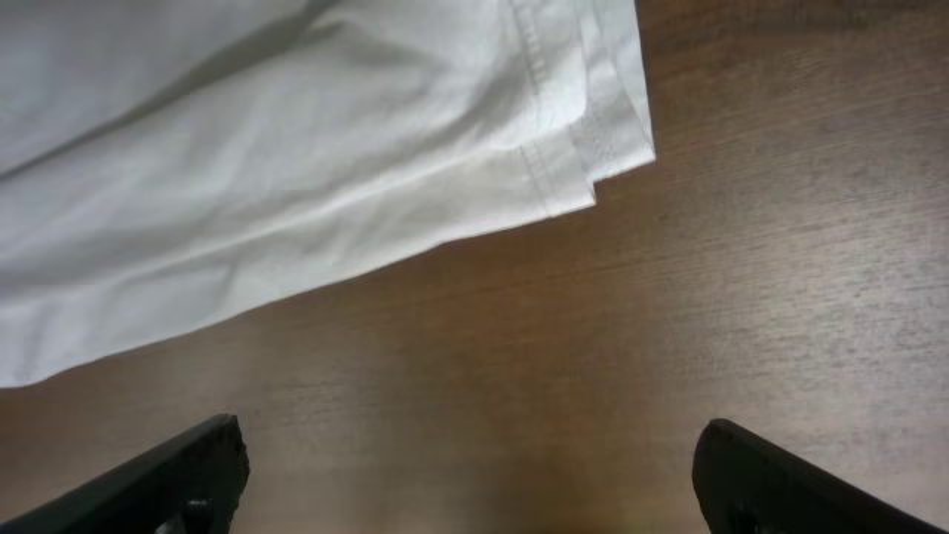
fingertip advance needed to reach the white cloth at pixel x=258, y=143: 6 inches
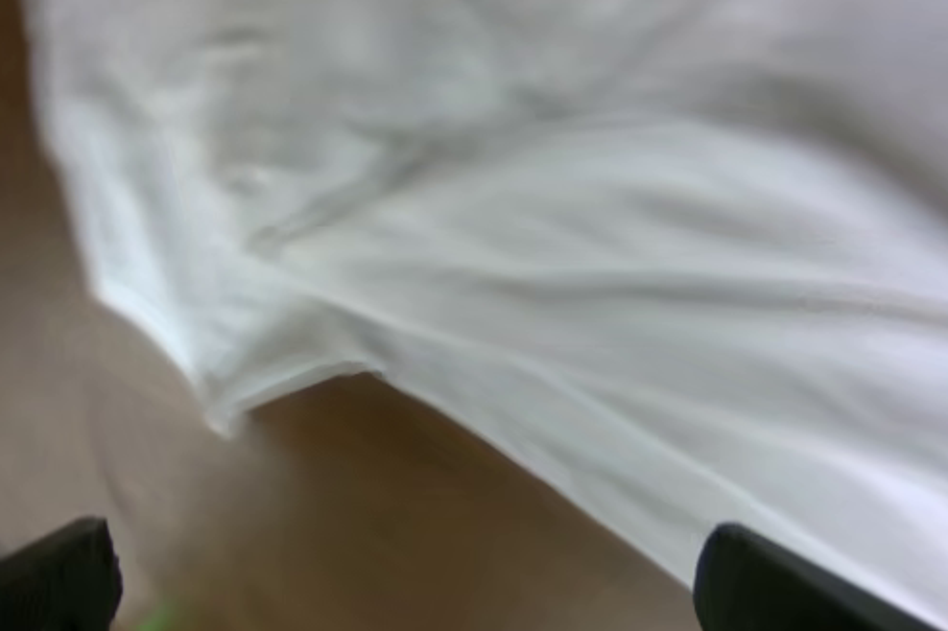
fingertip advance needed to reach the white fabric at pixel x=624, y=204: 5 inches
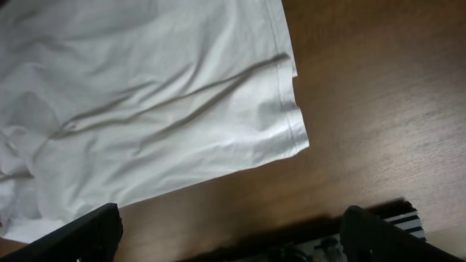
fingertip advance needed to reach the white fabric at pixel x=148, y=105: 11 inches
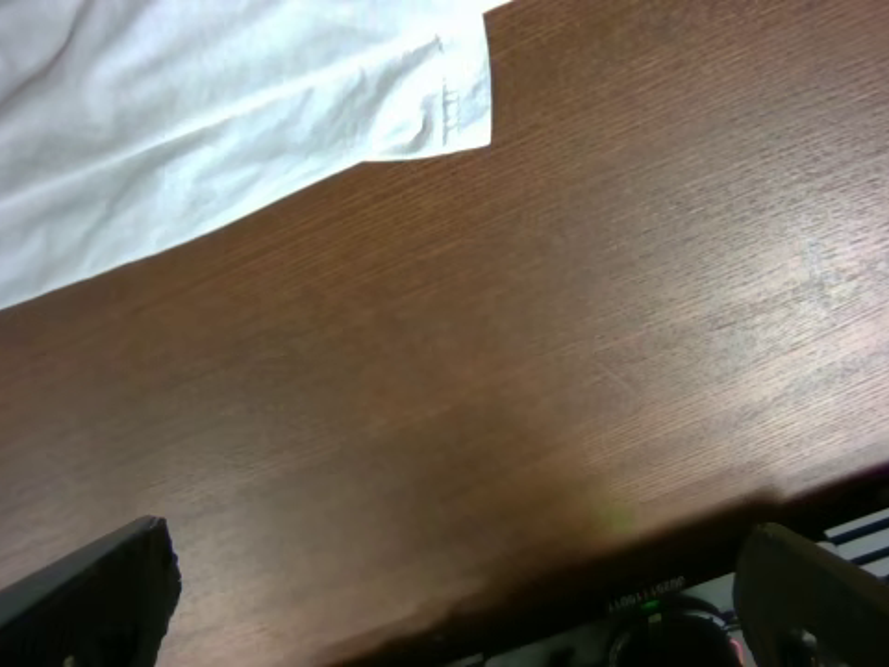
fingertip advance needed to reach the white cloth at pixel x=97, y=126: 8 inches
